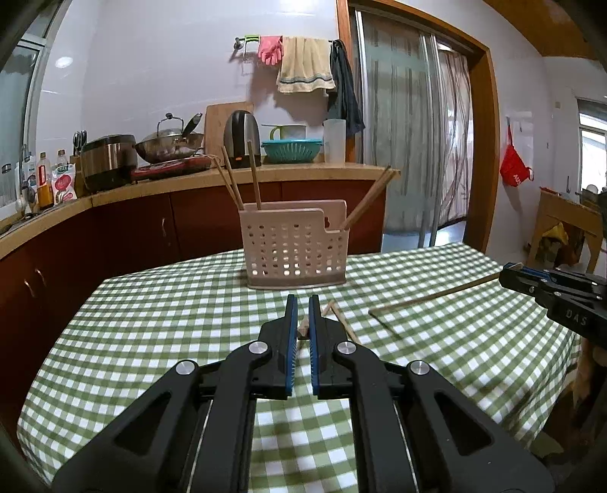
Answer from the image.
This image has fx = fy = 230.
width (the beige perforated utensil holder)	17.7 cm
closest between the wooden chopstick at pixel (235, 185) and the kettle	The wooden chopstick
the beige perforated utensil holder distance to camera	38.1 cm
